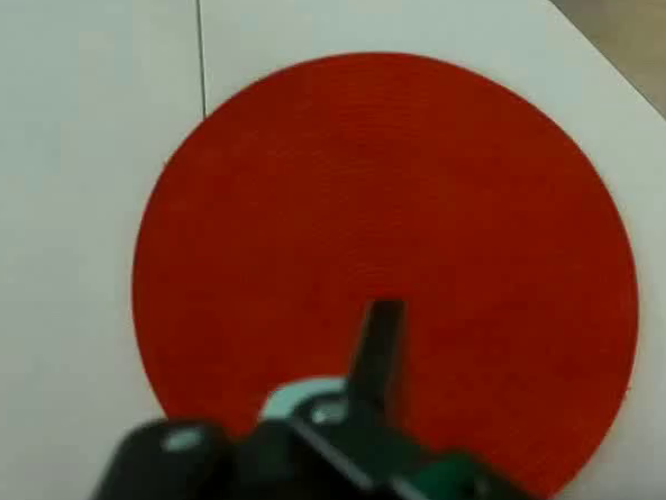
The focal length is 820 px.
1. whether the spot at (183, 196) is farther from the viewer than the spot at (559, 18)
Yep
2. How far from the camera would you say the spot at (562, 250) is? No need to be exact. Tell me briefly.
It's roughly 0.56m from the lens.
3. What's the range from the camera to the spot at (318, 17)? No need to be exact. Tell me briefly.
Depth: 0.58m.
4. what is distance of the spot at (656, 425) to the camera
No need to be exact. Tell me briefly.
0.57m, roughly.
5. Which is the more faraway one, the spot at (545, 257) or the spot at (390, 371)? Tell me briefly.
My answer is the spot at (545, 257).
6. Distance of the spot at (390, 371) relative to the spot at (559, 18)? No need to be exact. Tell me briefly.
Best guess: 0.46m.
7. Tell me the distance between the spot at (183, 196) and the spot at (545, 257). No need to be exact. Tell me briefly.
It comes to 0.26m.
